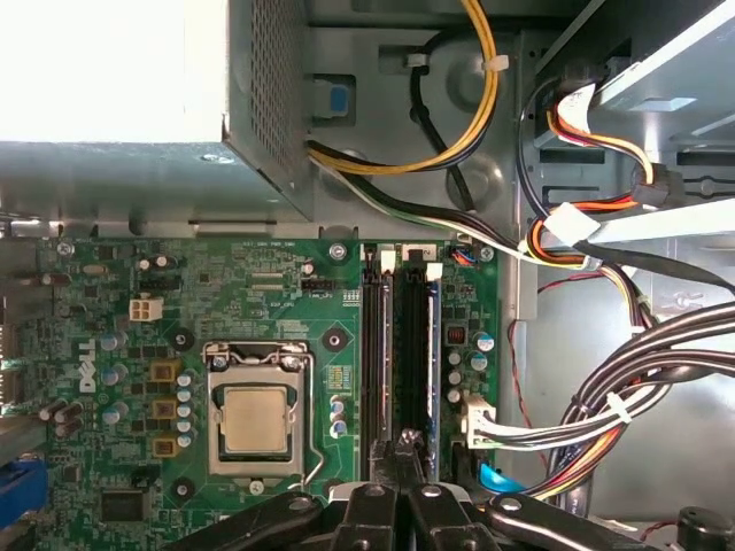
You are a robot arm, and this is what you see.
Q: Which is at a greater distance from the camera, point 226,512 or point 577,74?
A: Point 226,512
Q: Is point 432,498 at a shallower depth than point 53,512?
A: Yes
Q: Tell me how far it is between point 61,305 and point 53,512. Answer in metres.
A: About 0.105 metres
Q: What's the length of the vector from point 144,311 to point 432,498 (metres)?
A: About 0.168 metres
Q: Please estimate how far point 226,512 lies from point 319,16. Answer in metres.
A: About 0.255 metres
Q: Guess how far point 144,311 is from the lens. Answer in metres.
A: About 0.214 metres
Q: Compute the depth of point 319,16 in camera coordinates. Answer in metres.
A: About 0.227 metres
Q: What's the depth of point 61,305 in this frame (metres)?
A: About 0.223 metres
